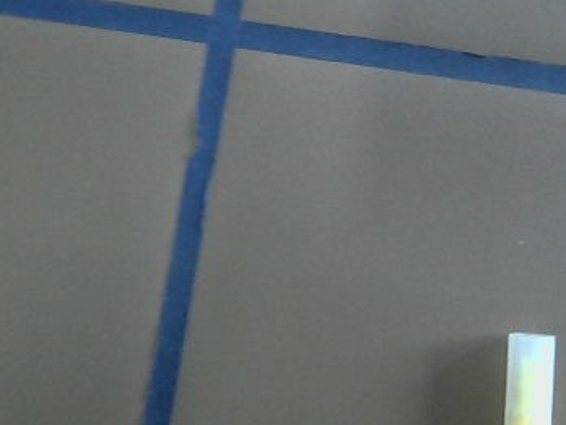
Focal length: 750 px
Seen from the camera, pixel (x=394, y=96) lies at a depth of 30 centimeters.
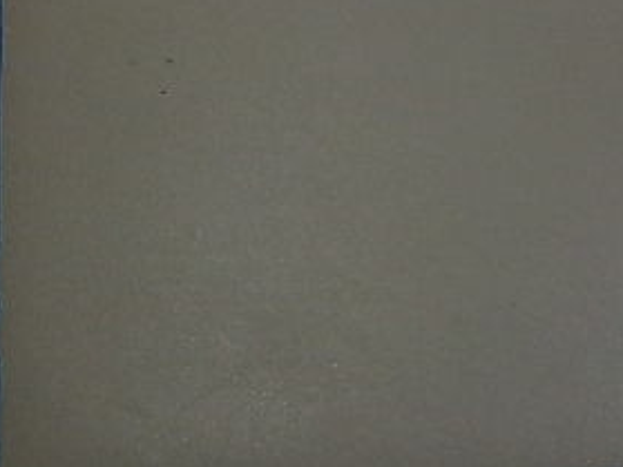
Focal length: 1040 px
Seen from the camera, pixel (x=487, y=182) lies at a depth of 46 centimeters.
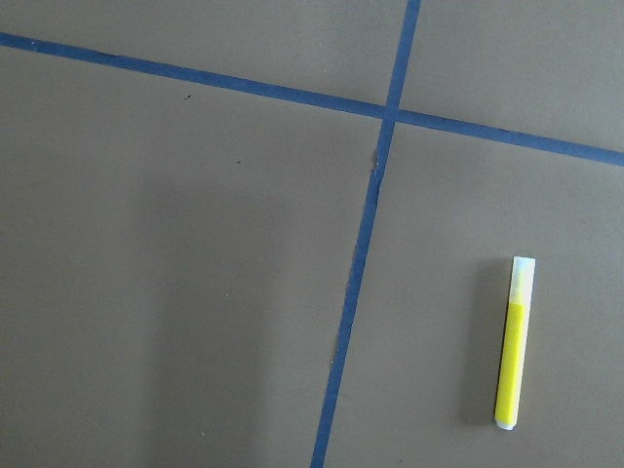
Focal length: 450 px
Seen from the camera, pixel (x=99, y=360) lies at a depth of 36 centimeters.
